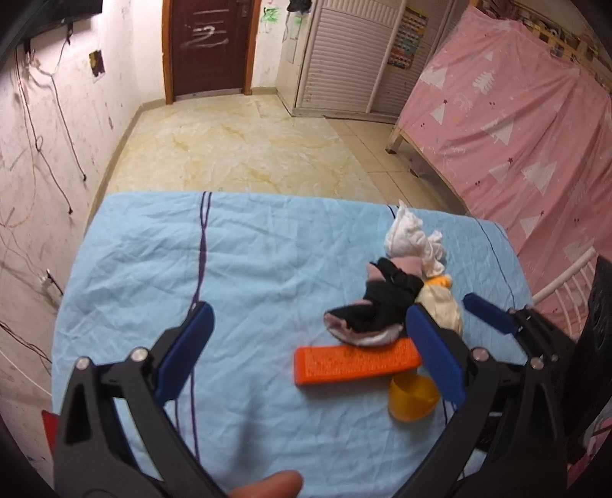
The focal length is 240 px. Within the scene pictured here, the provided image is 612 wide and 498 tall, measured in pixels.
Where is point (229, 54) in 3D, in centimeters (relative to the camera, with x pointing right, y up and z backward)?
(-76.7, 178.9, -163.2)

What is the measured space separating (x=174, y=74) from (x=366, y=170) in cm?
204.0

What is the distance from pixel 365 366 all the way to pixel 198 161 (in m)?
1.546

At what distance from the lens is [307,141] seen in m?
1.659

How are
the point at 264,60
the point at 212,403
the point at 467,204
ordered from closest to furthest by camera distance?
1. the point at 212,403
2. the point at 467,204
3. the point at 264,60

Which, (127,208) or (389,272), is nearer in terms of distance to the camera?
(389,272)

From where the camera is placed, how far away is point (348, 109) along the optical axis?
6.438 feet

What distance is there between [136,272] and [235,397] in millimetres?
128

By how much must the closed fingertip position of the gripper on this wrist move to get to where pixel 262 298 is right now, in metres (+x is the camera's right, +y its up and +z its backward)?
(-0.036, -0.008, -0.045)

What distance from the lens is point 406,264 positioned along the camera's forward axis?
184mm

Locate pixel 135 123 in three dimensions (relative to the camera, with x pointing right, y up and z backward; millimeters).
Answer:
(-1603, 1087, -1514)

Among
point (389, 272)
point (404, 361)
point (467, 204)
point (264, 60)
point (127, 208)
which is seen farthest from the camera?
point (264, 60)

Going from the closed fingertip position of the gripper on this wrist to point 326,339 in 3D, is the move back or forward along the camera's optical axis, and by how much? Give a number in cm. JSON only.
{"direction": "forward", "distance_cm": 3.6}

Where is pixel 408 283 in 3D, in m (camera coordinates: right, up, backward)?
(0.073, -0.030, -0.161)

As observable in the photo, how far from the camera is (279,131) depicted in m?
1.681

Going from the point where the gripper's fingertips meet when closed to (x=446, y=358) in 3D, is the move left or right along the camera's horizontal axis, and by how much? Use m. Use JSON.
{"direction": "right", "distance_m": 0.050}

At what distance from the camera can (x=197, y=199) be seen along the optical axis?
216 mm

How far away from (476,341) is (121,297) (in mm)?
336

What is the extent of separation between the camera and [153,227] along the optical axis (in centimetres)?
18.5

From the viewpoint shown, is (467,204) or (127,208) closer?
(127,208)

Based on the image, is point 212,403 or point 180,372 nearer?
point 180,372

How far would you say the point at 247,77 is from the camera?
1880 millimetres

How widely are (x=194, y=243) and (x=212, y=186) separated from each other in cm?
118.8

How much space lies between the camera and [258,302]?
6.82 inches

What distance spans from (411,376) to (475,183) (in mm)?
1426

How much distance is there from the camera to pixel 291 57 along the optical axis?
5.129 feet

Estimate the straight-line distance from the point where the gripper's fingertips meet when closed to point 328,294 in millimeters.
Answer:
60
